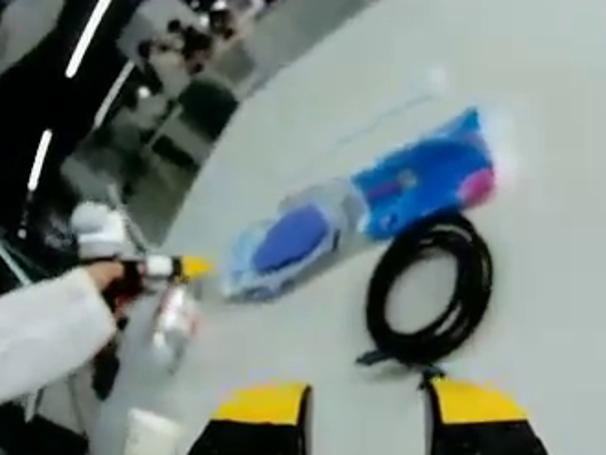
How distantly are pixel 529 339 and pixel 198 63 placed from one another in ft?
12.09

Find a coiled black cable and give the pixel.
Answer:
(430, 284)

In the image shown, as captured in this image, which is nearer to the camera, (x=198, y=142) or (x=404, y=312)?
(x=404, y=312)

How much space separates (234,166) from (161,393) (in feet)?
1.64

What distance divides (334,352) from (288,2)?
43.61 inches

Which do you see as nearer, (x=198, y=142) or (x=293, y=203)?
(x=293, y=203)

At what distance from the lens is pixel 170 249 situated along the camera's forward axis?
33.11 inches

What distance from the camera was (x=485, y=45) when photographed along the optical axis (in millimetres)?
388

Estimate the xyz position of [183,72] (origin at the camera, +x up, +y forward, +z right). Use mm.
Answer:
(1435, 3383, -1172)

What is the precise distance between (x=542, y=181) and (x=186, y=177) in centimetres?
477.3

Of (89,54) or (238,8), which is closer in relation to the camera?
(238,8)

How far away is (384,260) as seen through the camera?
0.29 m

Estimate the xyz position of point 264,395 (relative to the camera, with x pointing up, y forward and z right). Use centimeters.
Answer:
(-4.3, 9.4, -1.1)

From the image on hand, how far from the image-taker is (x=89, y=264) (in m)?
0.45

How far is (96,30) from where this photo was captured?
3686 millimetres

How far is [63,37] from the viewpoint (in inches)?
135.38

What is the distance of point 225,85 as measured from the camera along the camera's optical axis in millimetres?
2790

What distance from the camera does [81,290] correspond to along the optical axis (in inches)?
15.61
